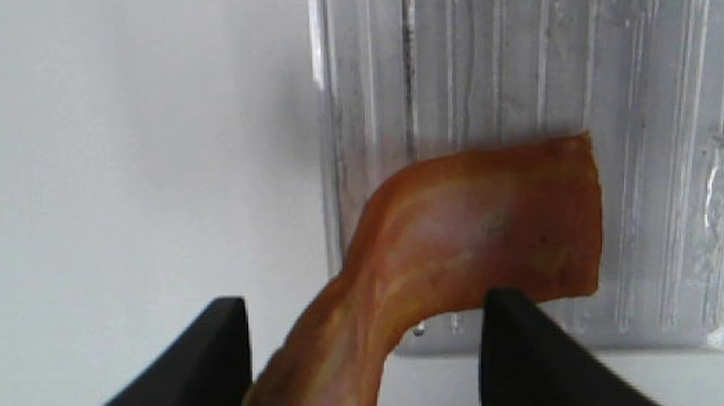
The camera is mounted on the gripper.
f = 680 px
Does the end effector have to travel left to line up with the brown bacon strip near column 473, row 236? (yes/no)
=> no
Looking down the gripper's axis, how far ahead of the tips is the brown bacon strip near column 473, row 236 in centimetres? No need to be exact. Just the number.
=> 5
